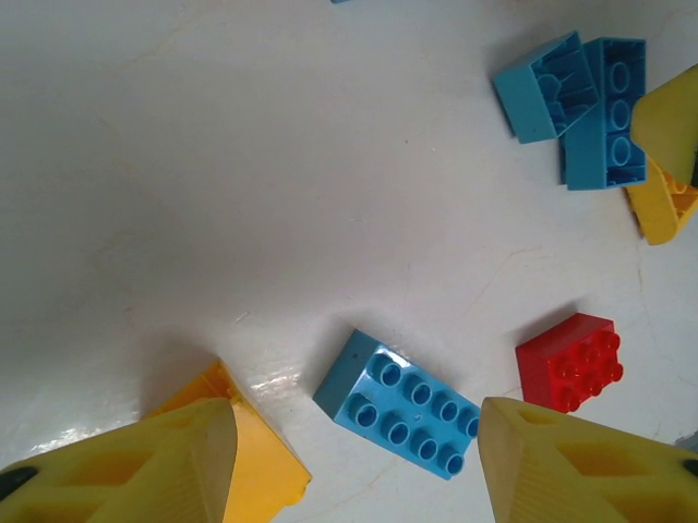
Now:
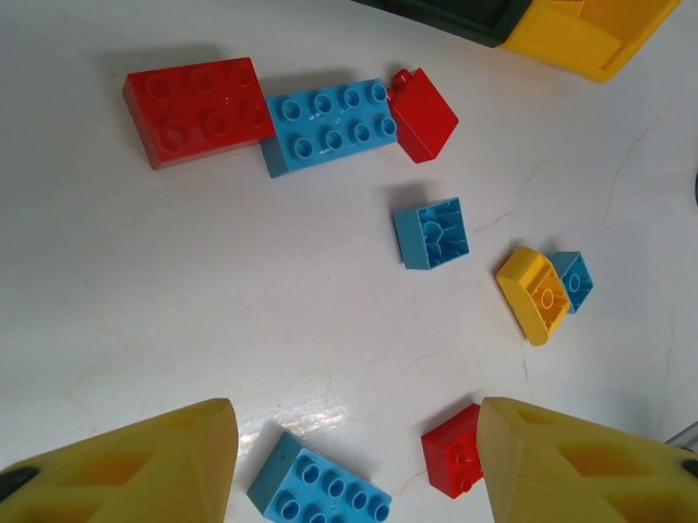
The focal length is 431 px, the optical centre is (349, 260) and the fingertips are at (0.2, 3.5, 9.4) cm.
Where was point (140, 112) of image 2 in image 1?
out of view
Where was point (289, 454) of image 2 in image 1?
[362, 354]
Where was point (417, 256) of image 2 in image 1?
[535, 126]
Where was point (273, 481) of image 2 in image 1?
[344, 383]
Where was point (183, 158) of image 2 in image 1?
out of view
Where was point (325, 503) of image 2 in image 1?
[407, 412]
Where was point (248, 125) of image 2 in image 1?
out of view
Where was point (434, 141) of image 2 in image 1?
out of view
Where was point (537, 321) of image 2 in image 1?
[663, 210]
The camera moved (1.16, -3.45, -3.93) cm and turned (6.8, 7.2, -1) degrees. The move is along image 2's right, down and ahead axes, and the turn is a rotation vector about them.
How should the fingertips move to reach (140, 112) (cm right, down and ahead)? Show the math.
Same point in image 1: out of view, so can't triangulate
Depth ≈ 15.0 cm
Right of the camera = (x - centre x) * depth / focal length = (140 - 349) * 15.0 / 431 = -7.3 cm
Down from the camera = (y - centre y) * depth / focal length = (112 - 260) * 15.0 / 431 = -5.2 cm
From the fingertips = (right, down, depth) - fingertips = (-7.3, -5.2, 15.0) - (0.2, 3.5, 9.4) = (-7.5, -8.7, 5.6) cm
Would closing now pinch that exact spot? no
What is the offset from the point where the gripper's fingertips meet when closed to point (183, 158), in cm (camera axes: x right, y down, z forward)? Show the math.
Same point in image 1: out of view, so can't triangulate
Depth ≈ 16.1 cm
Right of the camera = (x - centre x) * depth / focal length = (183 - 349) * 16.1 / 431 = -6.2 cm
Down from the camera = (y - centre y) * depth / focal length = (158 - 260) * 16.1 / 431 = -3.8 cm
From the fingertips = (right, down, depth) - fingertips = (-6.2, -3.8, 16.1) - (0.2, 3.5, 9.4) = (-6.4, -7.3, 6.7) cm
Would closing now pinch that exact spot? no
